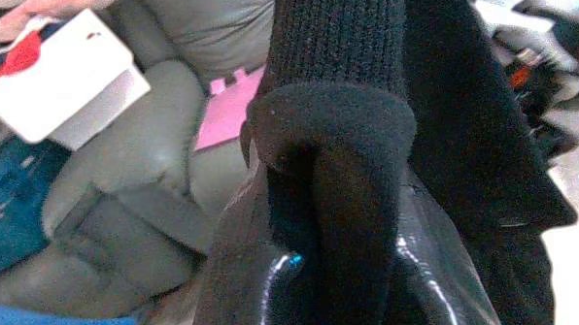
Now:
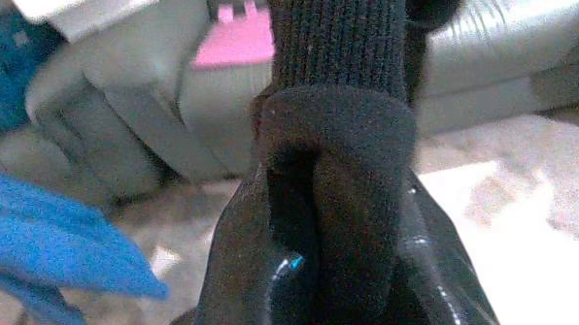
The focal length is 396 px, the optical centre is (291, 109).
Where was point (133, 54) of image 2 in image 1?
[136, 152]
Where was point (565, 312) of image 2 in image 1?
out of view
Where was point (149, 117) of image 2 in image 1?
[165, 209]
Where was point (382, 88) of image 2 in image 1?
on the gripper
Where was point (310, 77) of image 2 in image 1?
on the gripper
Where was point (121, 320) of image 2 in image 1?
out of view
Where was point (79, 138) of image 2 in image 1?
[101, 245]
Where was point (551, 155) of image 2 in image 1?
[578, 146]
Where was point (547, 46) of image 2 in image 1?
hidden
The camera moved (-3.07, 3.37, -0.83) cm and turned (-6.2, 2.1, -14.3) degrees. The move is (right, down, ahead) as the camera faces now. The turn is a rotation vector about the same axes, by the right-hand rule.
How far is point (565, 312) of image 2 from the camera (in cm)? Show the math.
Same point in image 1: out of view, so can't triangulate
Estimated depth ~ 79.6 cm
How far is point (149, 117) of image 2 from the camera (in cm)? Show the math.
Same point in image 1: (165, 209)
Lens distortion: small
Corrected for the turn = (165, 209) rotated by (6.2, -2.1, 14.3) degrees = (136, 130)
Parallax in x = 136 - 149 = -13 px
Pixels from centre = 136 - 291 = -155 px
Depth = (focal length * move right - pixels from centre * move ahead) / parallax = (396 * (-3.07) - (-155) * (-0.83)) / (-13) = (-1215.72 - 128.65) / (-13) = -1344.37 / (-13) = 103.4 cm
